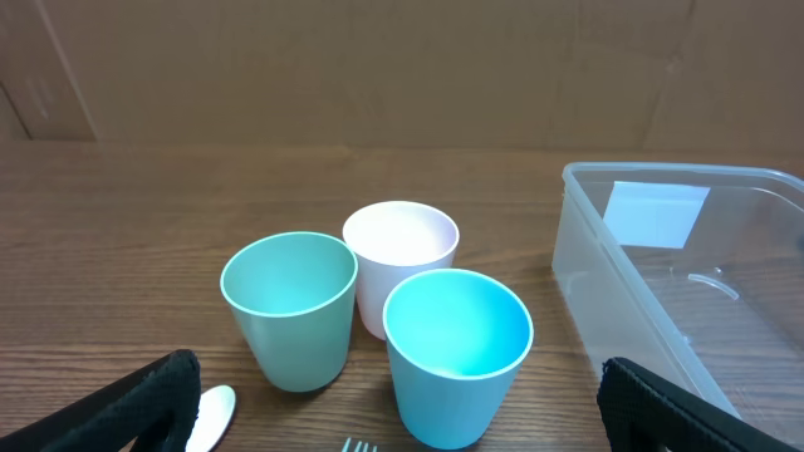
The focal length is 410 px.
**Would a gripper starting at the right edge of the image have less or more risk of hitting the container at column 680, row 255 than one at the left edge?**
more

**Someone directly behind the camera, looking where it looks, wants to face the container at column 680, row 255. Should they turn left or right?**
right

